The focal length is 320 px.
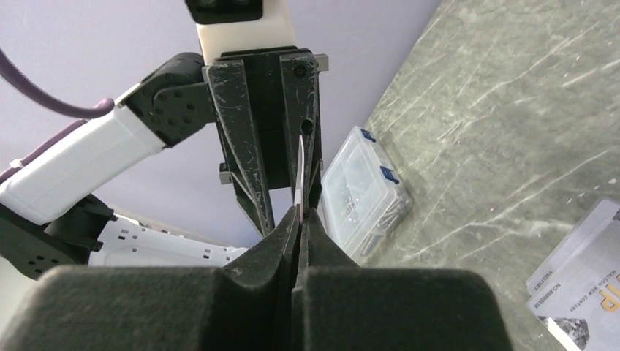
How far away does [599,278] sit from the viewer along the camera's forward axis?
0.206 metres

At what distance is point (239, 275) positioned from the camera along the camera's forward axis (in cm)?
7.1

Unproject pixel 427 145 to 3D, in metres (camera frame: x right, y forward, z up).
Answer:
(0.151, 0.429, 0.039)

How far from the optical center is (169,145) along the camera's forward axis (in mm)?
290

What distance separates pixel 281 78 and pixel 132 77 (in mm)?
497

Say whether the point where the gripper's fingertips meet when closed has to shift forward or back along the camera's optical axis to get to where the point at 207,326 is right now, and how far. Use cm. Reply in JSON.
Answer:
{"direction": "back", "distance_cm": 11.8}

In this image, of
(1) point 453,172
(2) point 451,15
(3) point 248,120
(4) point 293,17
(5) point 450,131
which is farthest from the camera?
(4) point 293,17

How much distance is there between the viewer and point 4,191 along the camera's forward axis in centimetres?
30.4

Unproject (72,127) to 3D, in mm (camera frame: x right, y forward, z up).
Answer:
(-240, 309, 46)

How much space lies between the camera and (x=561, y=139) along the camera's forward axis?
268 mm

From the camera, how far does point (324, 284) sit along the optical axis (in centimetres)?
3.2

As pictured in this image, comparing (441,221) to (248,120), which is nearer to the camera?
(248,120)

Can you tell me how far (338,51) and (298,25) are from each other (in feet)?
0.280

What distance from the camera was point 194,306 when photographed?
0.031m

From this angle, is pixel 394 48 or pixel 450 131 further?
pixel 394 48

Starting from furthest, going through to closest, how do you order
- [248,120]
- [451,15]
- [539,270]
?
[451,15] > [539,270] > [248,120]

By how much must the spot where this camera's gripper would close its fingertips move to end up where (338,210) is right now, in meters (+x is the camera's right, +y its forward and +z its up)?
(0.041, 0.360, -0.039)

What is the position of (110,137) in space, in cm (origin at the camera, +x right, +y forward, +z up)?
(-18.6, 28.5, 3.3)

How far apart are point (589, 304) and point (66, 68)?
75.3 cm

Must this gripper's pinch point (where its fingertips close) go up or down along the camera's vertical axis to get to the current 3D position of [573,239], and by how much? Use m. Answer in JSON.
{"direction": "down", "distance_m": 0.029}

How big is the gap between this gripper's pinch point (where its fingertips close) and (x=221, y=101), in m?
0.087

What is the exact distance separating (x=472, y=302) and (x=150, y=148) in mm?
313

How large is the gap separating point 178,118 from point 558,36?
1.193 ft

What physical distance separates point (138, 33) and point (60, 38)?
128mm

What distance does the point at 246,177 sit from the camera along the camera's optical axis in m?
0.186

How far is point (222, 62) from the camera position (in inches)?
7.29

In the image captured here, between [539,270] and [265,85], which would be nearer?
[265,85]
